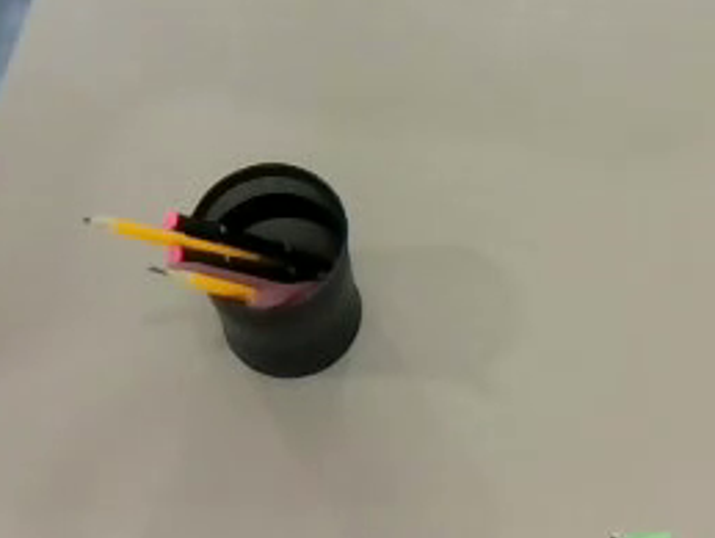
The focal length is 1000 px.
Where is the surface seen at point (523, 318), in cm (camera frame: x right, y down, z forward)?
(9.6, 2.9, 57.5)

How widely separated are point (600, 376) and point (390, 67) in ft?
0.819

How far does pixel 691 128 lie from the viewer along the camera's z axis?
0.622 metres

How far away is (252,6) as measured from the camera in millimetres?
691

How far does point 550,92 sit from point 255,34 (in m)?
0.206

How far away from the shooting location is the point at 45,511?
54.5 centimetres

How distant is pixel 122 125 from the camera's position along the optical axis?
65.6cm

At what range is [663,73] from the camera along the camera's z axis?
64.3 cm

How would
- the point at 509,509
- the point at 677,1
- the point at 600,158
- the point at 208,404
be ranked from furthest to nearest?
the point at 677,1 → the point at 600,158 → the point at 208,404 → the point at 509,509

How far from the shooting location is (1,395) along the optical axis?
0.578m

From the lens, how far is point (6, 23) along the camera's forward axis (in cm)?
189.0

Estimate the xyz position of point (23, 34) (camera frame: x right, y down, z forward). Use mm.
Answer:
(-246, -175, 699)

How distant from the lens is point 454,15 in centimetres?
67.6

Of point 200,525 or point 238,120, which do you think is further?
point 238,120

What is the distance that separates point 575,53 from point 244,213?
0.268 meters

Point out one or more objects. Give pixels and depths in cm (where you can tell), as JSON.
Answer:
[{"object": "pens", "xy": [197, 244], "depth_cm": 49.2}, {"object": "small black mesh pen holder", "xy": [294, 332]}]

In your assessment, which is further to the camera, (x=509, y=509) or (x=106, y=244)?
(x=106, y=244)

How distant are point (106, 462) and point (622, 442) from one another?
0.293m
